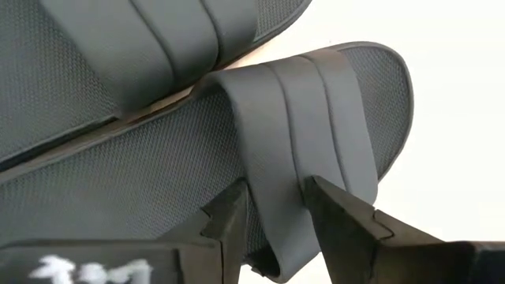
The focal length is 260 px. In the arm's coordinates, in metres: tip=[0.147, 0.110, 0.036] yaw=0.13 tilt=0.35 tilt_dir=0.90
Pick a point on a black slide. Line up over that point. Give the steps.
Black slide: at (282, 121)
Going straight down, the gripper lands at: (277, 186)
Offset right in the picture ~ 0.003 m
Offset up in the picture ~ 0.028 m
Picture right, in the arm's axes = (cos(yaw), sin(yaw)) = (cos(0.13), sin(0.13)) = (0.992, 0.130)
Picture up, in the arm's axes = (-sin(yaw), cos(yaw)) = (-0.130, 0.992)
Move = offset right * picture right + offset up * picture up = 0.003 * (0.992, 0.130) + 0.028 * (-0.130, 0.992) = (-0.001, 0.028) m
Target = tip + move = (0.147, 0.110) + (-0.001, 0.028) = (0.146, 0.138) m
Distance to move = sqrt((-0.001)**2 + 0.028**2) = 0.028 m
Lined up to begin with (within 0.02 m)? 0.028 >= 0.02, so no
